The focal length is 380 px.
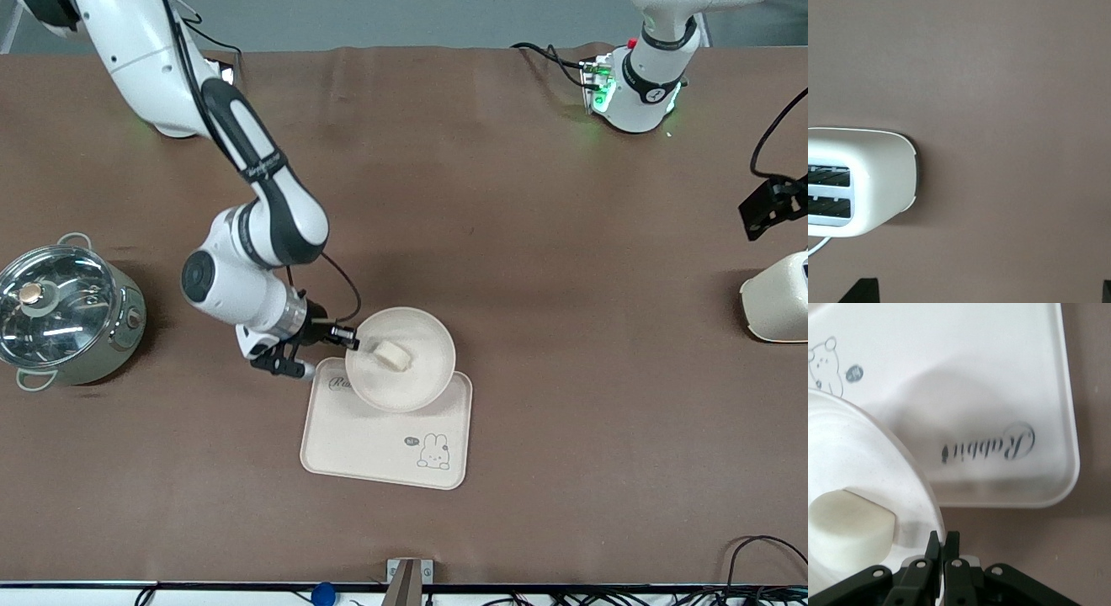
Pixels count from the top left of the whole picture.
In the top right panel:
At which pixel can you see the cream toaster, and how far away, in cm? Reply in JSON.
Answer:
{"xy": [818, 183], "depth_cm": 54.8}

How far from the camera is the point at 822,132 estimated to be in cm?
63.0

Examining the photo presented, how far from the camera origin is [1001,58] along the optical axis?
0.588 m

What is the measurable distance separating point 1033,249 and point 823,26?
501 mm

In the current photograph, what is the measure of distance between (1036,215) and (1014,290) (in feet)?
0.455

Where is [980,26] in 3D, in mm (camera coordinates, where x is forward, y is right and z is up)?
(591, 34, 193)

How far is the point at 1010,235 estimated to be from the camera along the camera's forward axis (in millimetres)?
621

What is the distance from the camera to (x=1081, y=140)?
572 millimetres

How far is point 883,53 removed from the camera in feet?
2.090

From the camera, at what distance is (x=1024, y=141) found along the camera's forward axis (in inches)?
23.44

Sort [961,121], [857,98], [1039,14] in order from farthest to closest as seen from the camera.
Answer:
[857,98] → [961,121] → [1039,14]

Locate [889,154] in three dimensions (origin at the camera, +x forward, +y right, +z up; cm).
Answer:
(56.1, -9.7, -0.4)

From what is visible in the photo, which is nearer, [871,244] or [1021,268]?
[1021,268]

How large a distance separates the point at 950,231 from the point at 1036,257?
0.153m

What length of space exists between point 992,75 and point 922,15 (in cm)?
14.4

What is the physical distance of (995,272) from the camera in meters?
0.636

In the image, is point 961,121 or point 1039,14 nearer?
point 1039,14

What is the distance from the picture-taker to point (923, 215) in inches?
25.82
